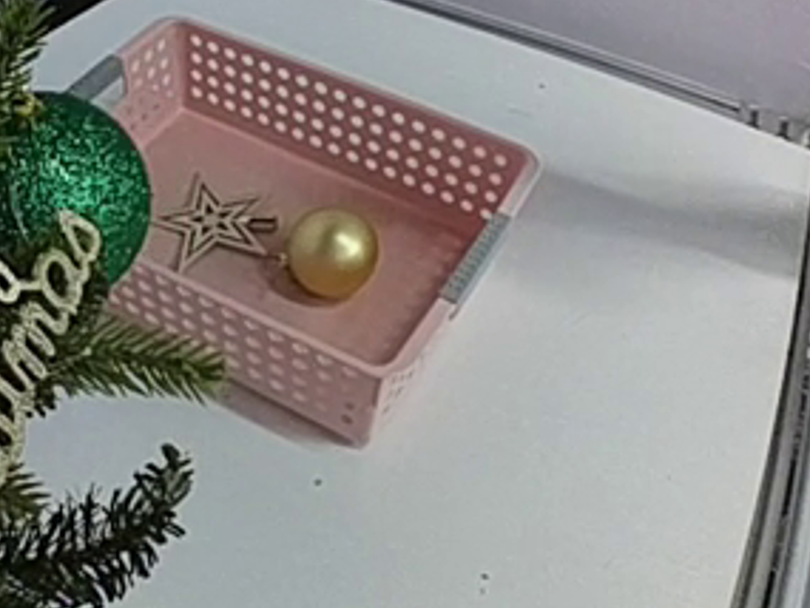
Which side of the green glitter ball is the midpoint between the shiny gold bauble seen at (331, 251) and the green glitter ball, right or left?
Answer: right
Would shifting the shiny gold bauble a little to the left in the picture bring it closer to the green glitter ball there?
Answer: yes
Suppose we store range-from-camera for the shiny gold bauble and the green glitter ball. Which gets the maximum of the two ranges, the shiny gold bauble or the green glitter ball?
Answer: the shiny gold bauble
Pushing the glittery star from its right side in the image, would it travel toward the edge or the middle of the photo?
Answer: the edge
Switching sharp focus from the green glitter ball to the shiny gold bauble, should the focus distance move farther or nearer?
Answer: farther
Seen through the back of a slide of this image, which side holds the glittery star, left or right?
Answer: right
